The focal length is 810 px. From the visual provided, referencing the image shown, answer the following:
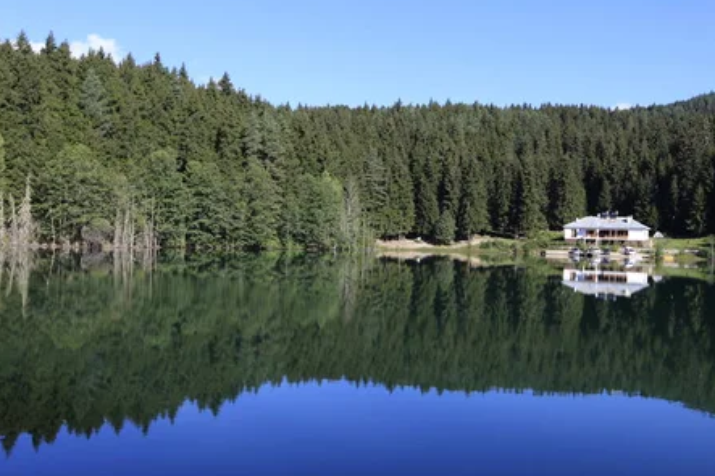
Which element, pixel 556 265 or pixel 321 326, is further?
pixel 556 265

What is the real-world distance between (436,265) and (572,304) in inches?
1170

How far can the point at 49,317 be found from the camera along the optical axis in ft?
89.8

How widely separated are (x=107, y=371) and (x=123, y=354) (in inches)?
93.8

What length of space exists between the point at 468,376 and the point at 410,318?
1059cm

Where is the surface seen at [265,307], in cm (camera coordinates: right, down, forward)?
(-378, 285, 3331)

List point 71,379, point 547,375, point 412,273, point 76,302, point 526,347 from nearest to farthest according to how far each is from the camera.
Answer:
point 71,379, point 547,375, point 526,347, point 76,302, point 412,273

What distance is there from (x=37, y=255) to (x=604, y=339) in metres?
47.5

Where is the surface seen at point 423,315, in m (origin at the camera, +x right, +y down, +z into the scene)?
(2.67, 3.12, 32.62)

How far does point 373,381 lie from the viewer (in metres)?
20.2

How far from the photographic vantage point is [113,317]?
2846 centimetres

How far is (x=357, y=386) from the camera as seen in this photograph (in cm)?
1967

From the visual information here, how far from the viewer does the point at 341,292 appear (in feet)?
134

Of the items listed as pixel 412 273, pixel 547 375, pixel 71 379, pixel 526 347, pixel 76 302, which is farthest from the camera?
pixel 412 273

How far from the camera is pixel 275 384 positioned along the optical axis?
64.0 ft

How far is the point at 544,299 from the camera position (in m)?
40.9

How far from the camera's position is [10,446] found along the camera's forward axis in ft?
43.5

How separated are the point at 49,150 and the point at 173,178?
11779mm

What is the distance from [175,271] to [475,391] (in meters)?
34.7

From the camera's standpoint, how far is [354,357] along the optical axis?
23401mm

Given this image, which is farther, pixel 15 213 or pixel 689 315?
pixel 15 213

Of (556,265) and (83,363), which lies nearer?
(83,363)

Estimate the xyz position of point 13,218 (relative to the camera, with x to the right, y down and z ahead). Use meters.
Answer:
(-28.61, -1.61, 67.63)
